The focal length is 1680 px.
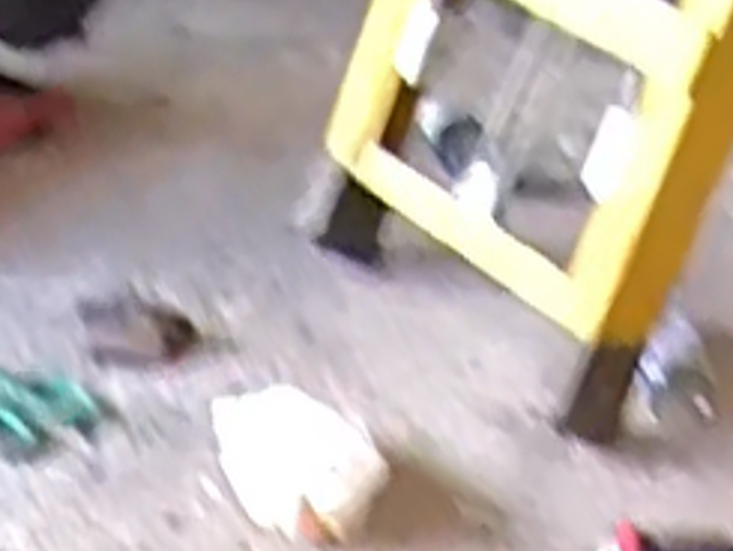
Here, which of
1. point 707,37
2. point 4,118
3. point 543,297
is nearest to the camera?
point 707,37

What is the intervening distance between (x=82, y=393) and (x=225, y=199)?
16.06 inches

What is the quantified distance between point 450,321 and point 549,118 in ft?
1.508

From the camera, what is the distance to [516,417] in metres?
1.485

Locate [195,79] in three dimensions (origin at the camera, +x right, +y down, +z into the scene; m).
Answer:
(-0.221, -0.255, 2.211)

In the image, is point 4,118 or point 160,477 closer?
point 160,477

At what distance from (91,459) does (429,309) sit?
0.397m

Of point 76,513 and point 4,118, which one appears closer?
point 76,513

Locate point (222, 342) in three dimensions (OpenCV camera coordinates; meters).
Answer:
(-0.138, 0.065, 1.621)

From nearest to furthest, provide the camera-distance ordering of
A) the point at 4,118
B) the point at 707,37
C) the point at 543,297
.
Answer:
the point at 707,37
the point at 543,297
the point at 4,118

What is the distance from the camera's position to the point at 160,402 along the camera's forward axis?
1514 millimetres

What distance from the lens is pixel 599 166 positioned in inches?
56.00

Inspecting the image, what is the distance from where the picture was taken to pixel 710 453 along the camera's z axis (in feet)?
4.918

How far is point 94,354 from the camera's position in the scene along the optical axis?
1.578 meters

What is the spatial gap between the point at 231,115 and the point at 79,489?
2.593ft

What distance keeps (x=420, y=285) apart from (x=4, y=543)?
21.08 inches

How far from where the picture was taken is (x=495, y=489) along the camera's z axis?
4.805ft

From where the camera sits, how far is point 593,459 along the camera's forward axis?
1475 mm

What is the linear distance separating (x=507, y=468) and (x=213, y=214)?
0.529m

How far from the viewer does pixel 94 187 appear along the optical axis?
1.876m

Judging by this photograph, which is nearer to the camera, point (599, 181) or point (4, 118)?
point (599, 181)

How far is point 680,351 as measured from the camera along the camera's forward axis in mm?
1538

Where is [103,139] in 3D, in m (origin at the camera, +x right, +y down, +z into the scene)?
(-0.308, -0.159, 1.996)
